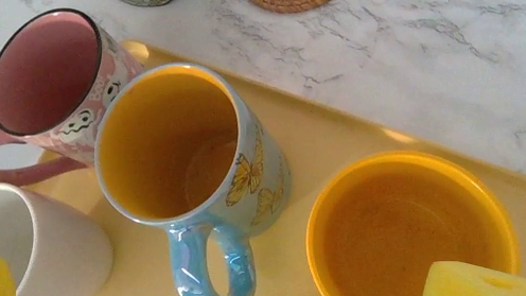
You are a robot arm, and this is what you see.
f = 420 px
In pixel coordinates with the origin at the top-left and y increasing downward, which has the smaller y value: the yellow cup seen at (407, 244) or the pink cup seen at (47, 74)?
the pink cup

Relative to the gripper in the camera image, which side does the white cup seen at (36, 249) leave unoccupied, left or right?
right

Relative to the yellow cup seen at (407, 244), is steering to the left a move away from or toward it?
away from

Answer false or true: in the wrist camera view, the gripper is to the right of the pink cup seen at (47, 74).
true

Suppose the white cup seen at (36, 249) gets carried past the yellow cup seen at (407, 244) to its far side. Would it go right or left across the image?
right

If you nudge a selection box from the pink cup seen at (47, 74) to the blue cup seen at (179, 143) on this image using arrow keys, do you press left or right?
right

